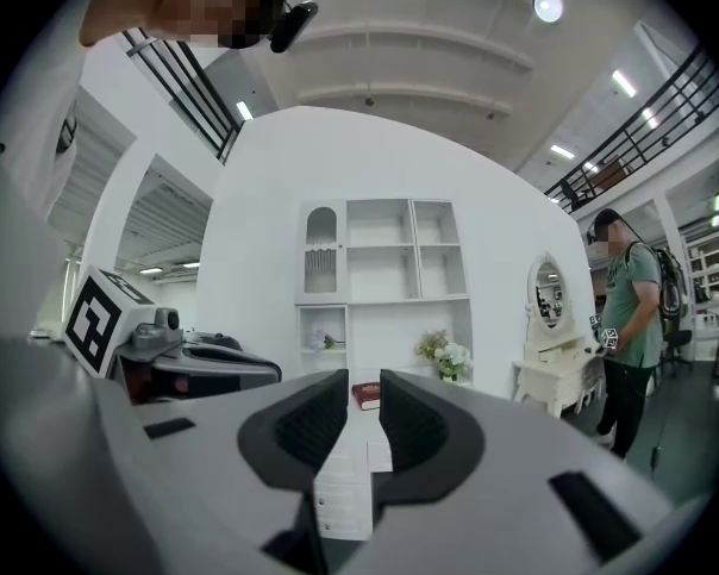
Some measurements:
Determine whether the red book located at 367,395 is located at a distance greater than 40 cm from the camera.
Yes
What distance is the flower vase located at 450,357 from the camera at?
~71.0 cm
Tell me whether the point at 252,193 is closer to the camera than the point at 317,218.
No
